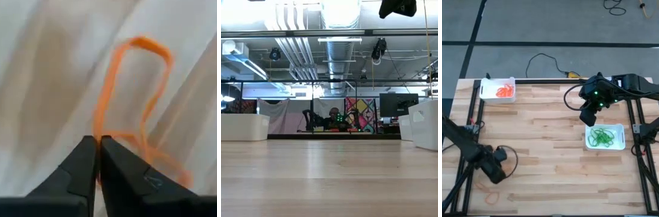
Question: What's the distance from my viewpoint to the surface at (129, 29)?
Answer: Around 123 mm.

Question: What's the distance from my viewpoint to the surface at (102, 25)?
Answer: Around 119 mm.

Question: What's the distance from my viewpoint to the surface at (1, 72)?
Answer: Around 111 mm.

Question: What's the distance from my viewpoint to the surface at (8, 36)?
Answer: Around 108 mm.

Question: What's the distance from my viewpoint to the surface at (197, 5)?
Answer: Around 129 mm.

